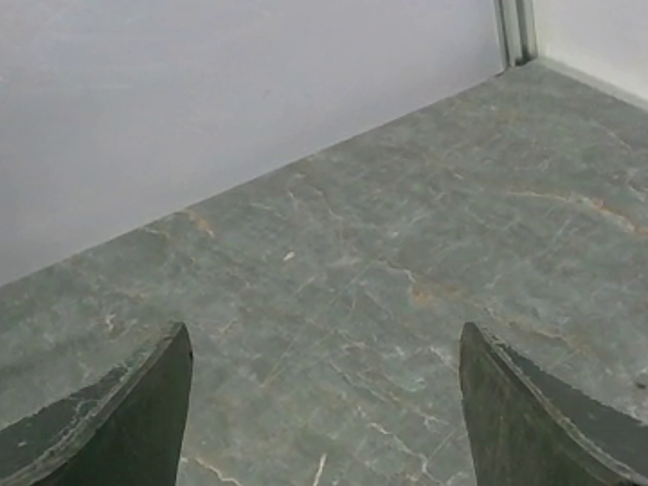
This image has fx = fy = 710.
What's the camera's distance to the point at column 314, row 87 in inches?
29.2
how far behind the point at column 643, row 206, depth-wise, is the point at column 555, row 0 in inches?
8.6
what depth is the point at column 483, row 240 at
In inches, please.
20.0
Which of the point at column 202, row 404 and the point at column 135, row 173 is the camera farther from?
point at column 135, row 173
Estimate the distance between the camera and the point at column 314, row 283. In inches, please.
20.5
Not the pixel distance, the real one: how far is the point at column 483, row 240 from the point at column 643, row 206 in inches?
4.5
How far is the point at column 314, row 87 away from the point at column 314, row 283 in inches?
11.6
